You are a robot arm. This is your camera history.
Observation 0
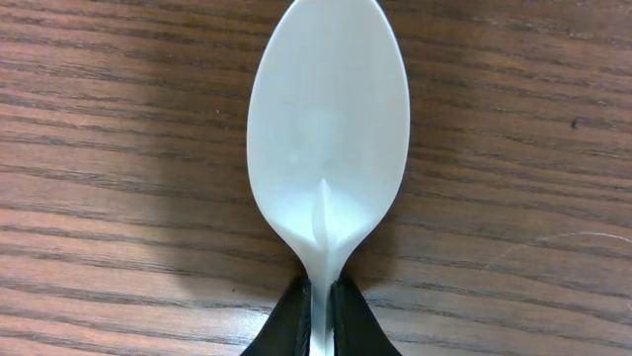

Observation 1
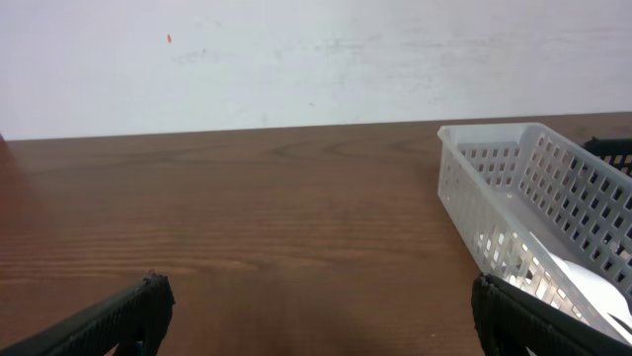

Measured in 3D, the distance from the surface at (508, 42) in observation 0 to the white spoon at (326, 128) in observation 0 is 50 mm.
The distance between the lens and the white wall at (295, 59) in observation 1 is 544 mm.
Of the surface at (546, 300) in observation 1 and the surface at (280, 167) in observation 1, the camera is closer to the surface at (546, 300) in observation 1.
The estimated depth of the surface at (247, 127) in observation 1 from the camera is 608 mm.
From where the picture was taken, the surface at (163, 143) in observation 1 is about 568 mm away.
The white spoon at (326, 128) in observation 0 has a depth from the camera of 80 mm.
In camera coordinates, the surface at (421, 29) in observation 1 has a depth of 528 mm.
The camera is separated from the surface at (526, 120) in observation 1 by 611 mm.
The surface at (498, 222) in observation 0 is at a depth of 92 mm.
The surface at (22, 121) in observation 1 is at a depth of 581 mm.
